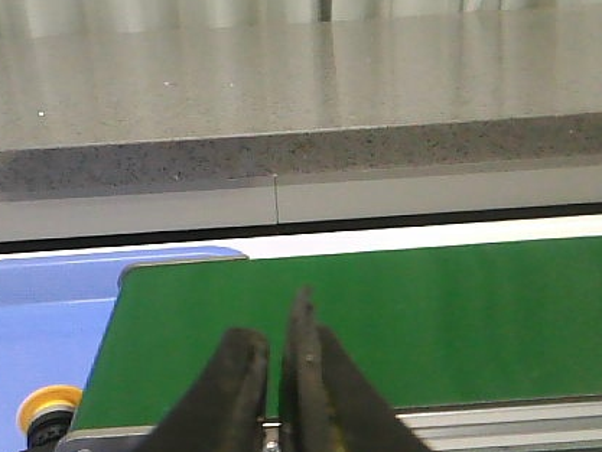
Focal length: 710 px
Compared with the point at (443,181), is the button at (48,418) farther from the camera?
no
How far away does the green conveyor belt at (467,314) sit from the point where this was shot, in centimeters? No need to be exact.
approximately 37 centimeters
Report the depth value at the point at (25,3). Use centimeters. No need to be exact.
approximately 111 centimeters
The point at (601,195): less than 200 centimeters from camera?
yes
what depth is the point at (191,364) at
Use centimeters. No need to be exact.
approximately 35 centimeters
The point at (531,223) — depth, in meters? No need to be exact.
approximately 0.63 meters
